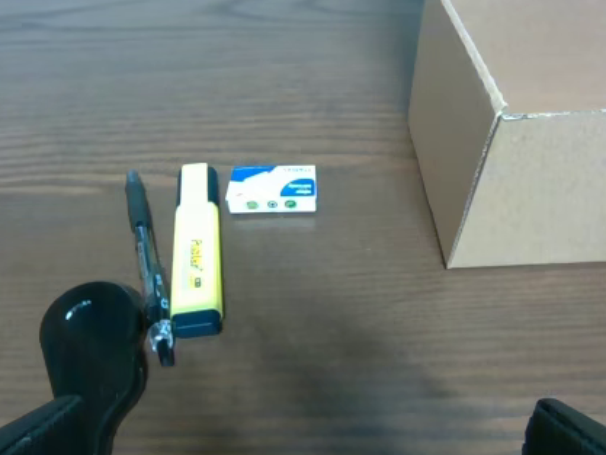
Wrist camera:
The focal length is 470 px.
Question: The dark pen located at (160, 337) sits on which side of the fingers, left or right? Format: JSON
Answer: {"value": "left"}

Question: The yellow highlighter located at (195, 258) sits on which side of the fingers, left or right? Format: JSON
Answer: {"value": "left"}

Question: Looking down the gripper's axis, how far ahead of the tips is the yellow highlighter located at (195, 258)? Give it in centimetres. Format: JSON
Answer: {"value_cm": 15}

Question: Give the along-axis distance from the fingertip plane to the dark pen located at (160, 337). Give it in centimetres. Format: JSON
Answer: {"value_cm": 11}

